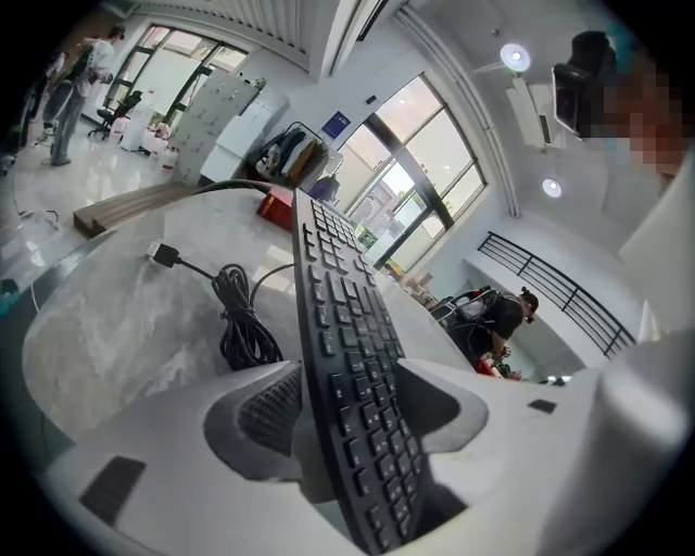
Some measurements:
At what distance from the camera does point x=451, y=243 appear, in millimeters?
4078 mm
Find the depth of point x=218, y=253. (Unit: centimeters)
15.4 cm
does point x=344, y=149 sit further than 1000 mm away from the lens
yes
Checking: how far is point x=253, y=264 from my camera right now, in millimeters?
186 mm
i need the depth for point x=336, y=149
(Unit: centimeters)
242.9 cm
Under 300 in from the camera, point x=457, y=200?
yes
